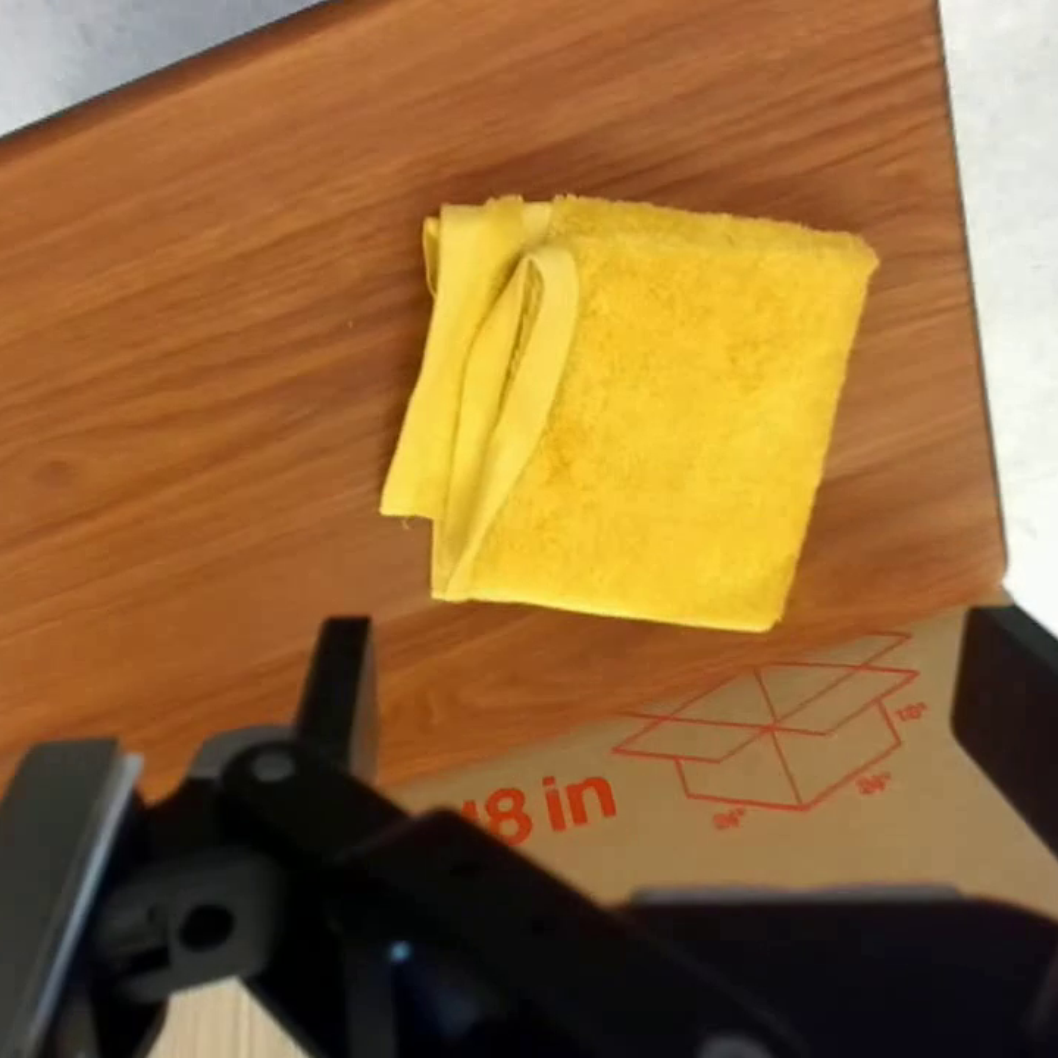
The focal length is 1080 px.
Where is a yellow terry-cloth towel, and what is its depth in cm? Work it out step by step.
Location: (644, 325)
Endpoints: (418, 380), (826, 444)
Apparent size = √((826 − 418)² + (444 − 380)²) = 413 px
Actual size ≈ 17.4 cm
Distance = focal length × actual size / apparent size = 1080 × 17.4 / 413 = 45.5 cm
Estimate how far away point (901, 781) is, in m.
0.468
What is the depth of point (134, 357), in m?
0.435
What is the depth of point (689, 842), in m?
0.481
